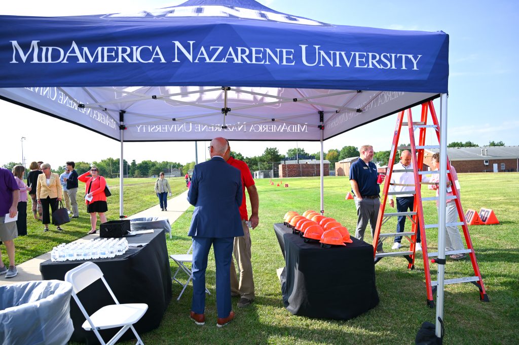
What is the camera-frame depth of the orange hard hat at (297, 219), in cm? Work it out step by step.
Edge pixels: (290, 225), (302, 216)
True size across the view ≈ 20.2 cm
Apparent size = √((302 - 290)² + (225 - 216)²) = 15 px
Focal length ≈ 330 px
Depth = focal length × true size / apparent size = 330 × 20.2 / 15 = 444.4 cm
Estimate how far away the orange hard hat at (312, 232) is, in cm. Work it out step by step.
Edge pixels: (303, 232), (323, 232)
True size across the view ≈ 21.0 cm
Apparent size = 323 - 303 = 20 px
Depth = focal length × true size / apparent size = 330 × 21.0 / 20 = 346.5 cm
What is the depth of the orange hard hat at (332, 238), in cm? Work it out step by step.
Edge pixels: (319, 241), (344, 243)
True size across the view ≈ 25.6 cm
Apparent size = √((344 - 319)² + (243 - 241)²) = 25 px
Depth = focal length × true size / apparent size = 330 × 25.6 / 25 = 337.9 cm
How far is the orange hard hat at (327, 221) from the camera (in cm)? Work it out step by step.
Edge pixels: (319, 224), (334, 218)
True size across the view ≈ 18.5 cm
Apparent size = √((334 - 319)² + (224 - 218)²) = 16 px
Depth = focal length × true size / apparent size = 330 × 18.5 / 16 = 381.6 cm
